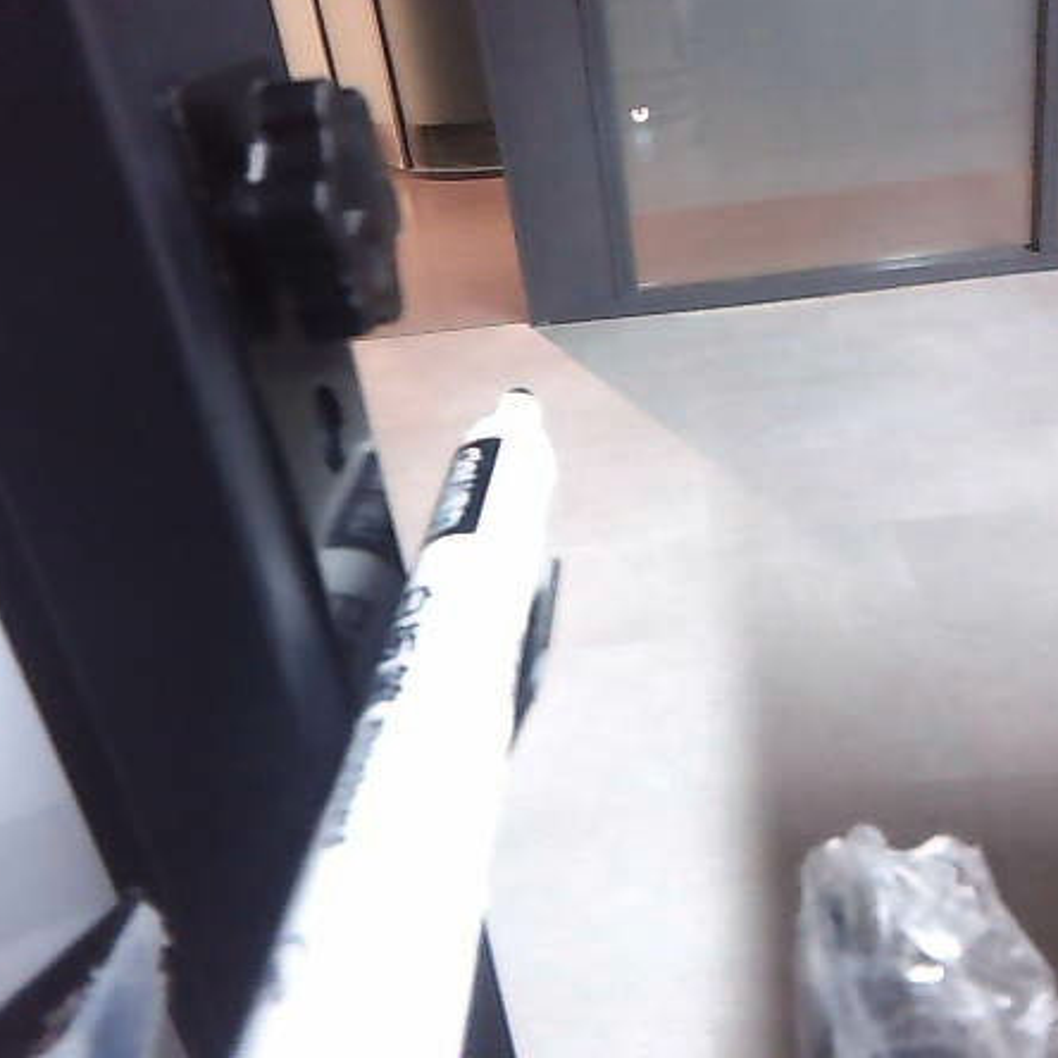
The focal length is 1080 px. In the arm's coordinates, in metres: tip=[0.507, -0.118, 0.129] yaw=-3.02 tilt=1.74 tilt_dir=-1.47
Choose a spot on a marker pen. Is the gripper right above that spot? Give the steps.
Marker pen: pixel (442, 656)
Where the gripper would land: (484, 904)
Gap right in the image ≈ -0.004 m
Gap up in the image ≈ 0.019 m
Image right, in the arm's axes = (cos(yaw), sin(yaw)) = (cos(-3.02), sin(-3.02)) = (-0.993, -0.121)
Image up, in the arm's axes = (-sin(yaw), cos(yaw)) = (0.121, -0.993)
Move = gap right × image right + gap up × image up = -0.004 × (-0.993, -0.121) + 0.019 × (0.121, -0.993) = (0.006, -0.018) m
New position = tip + move = (0.507, -0.118) + (0.006, -0.018) = (0.513, -0.136) m
Length of the move = √(0.006² + (-0.018)²) = 0.019 m
Lined up (within 0.02 m)? 0.019 < 0.02, so yes
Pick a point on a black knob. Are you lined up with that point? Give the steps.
Black knob: pixel (299, 187)
Where the gripper would land: (484, 904)
Gap right in the image ≈ -0.006 m
Gap up in the image ≈ 0.015 m
Image right, in the arm's axes = (cos(yaw), sin(yaw)) = (cos(-3.02), sin(-3.02)) = (-0.993, -0.121)
Image up, in the arm's axes = (-sin(yaw), cos(yaw)) = (0.121, -0.993)
Move = gap right × image right + gap up × image up = -0.006 × (-0.993, -0.121) + 0.015 × (0.121, -0.993) = (0.008, -0.014) m
New position = tip + move = (0.507, -0.118) + (0.008, -0.014) = (0.515, -0.132) m
Length of the move = √(0.008² + (-0.014)²) = 0.016 m
Lined up (within 0.02 m)? 0.016 < 0.02, so yes
